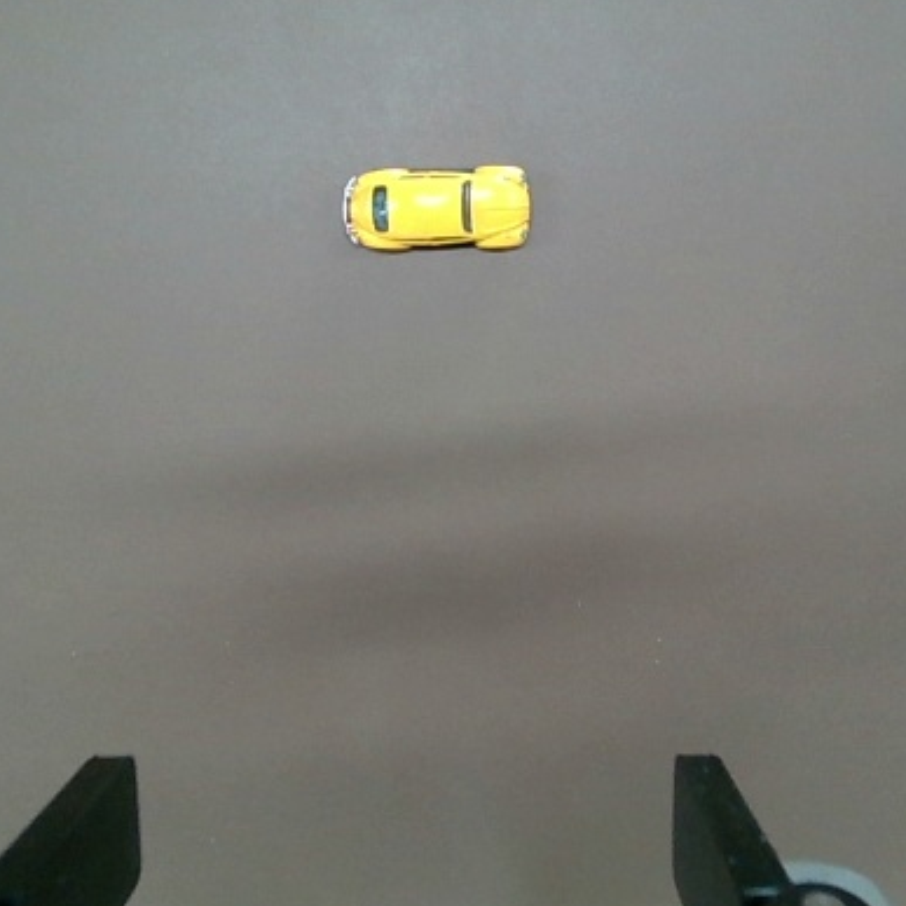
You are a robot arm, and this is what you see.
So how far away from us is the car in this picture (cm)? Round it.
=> 52 cm
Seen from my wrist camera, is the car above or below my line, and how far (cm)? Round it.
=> 15 cm up
